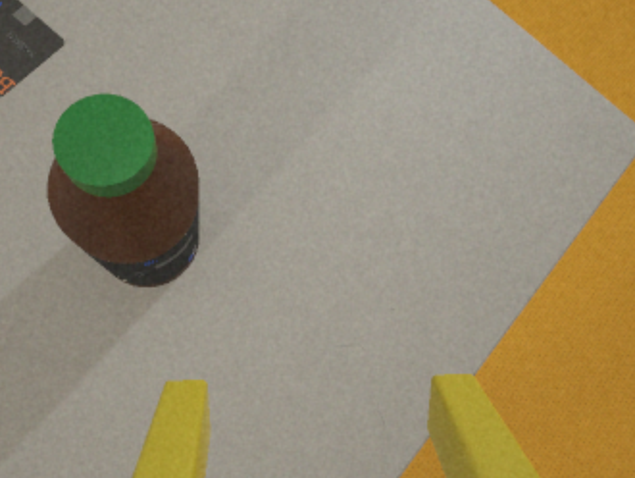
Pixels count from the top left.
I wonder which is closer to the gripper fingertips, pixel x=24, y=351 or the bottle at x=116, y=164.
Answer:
The bottle at x=116, y=164.
